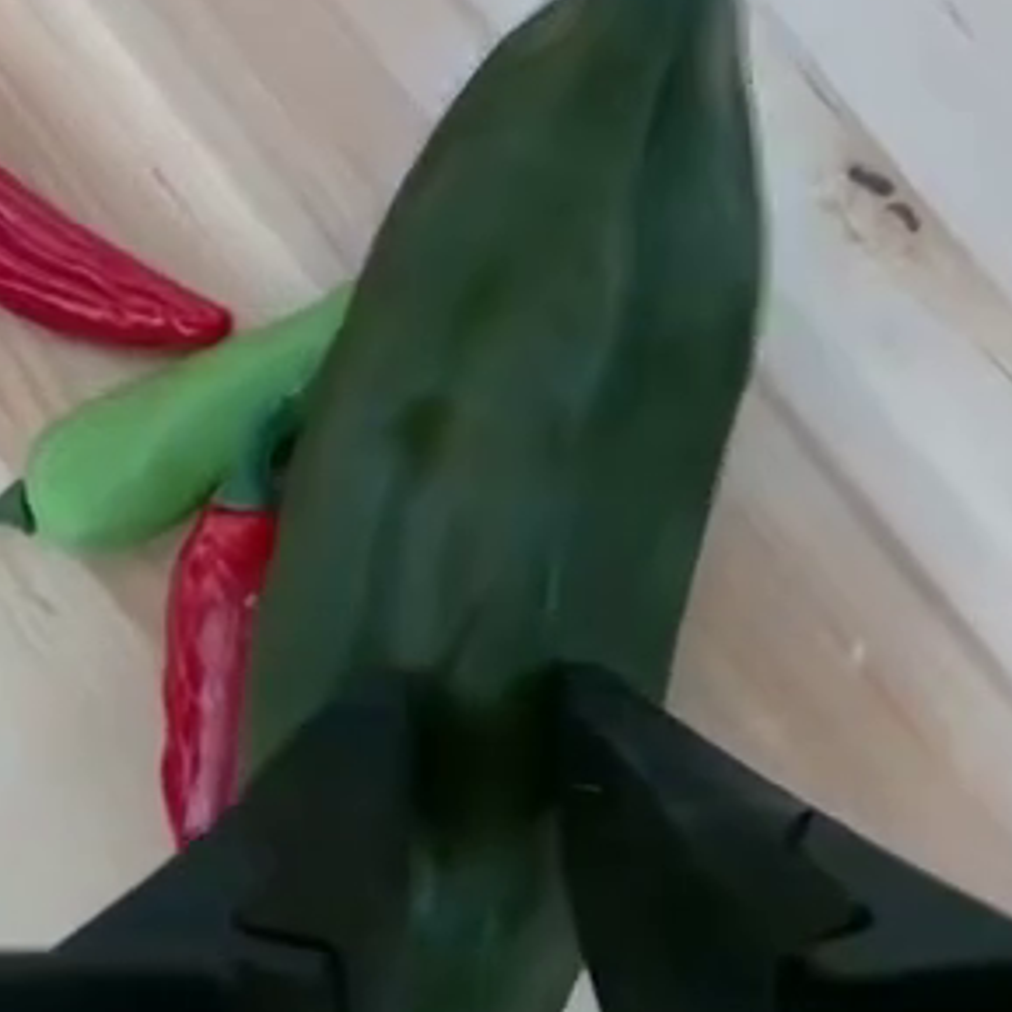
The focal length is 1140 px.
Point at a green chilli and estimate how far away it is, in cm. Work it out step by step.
Location: (134, 453)
Edges: (125, 386), (187, 512)
Apparent size = sqrt((187 - 125)**2 + (512 - 386)**2) = 140 px
True size ~ 1.6 cm
Distance = focal length * true size / apparent size = 1140 * 1.6 / 140 = 13.0 cm
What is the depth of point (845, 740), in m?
0.135
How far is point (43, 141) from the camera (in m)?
0.137
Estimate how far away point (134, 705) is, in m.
0.142
